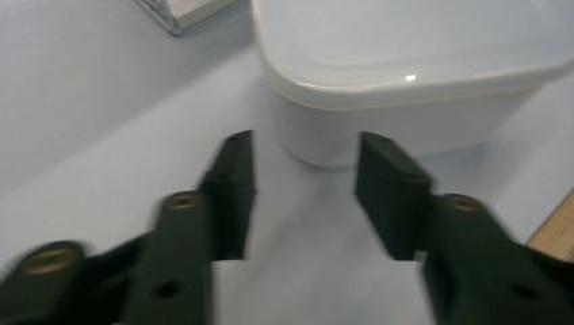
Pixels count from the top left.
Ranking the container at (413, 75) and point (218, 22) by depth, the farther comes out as point (218, 22).
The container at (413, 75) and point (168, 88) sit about 150 mm from each other.
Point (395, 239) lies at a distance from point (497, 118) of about 94 mm.
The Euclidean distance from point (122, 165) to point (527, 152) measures 221 mm.
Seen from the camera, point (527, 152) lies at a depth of 157 mm.
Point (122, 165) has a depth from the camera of 163 mm.
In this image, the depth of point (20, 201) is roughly 155 mm.
